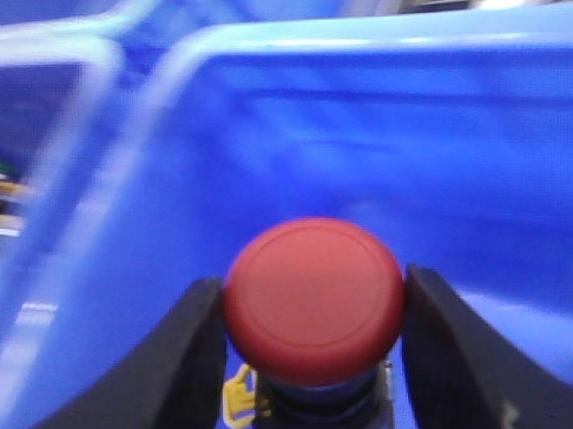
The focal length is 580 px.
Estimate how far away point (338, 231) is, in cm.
11.9
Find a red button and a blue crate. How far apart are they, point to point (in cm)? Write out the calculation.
Red button: pixel (313, 302), depth ≈ 10.6 cm
Blue crate: pixel (504, 145), depth ≈ 23.3 cm
Difference in the image plane ≈ 8.5 cm
Depth difference = 23.3 − 10.6 = 12.7 cm
Total distance = √(difference in the image plane² + depth difference²) = √(8.5² + 12.7²) = 15.3 cm
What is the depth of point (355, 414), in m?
0.118
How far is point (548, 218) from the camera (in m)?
0.290
